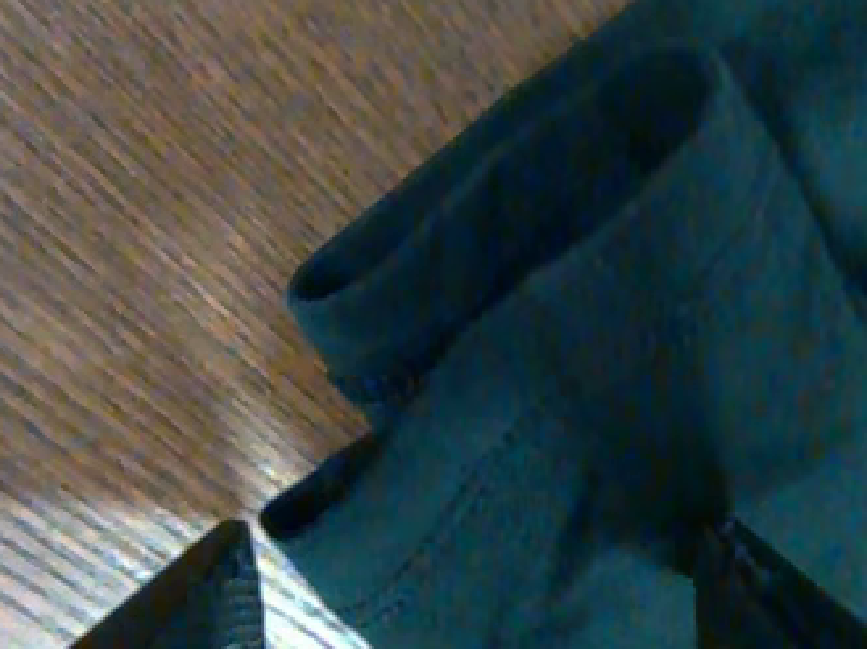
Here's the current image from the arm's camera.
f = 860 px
In the wrist camera's image, what's the vertical gap between the dark green garment at x=865, y=378 and the gripper's pointing direction (mm)?
up by 12
right shift needed to reach the dark green garment at x=865, y=378?
yes
tcp to the dark green garment at x=865, y=378 along the approach axis, how far
Give it in mm.
19
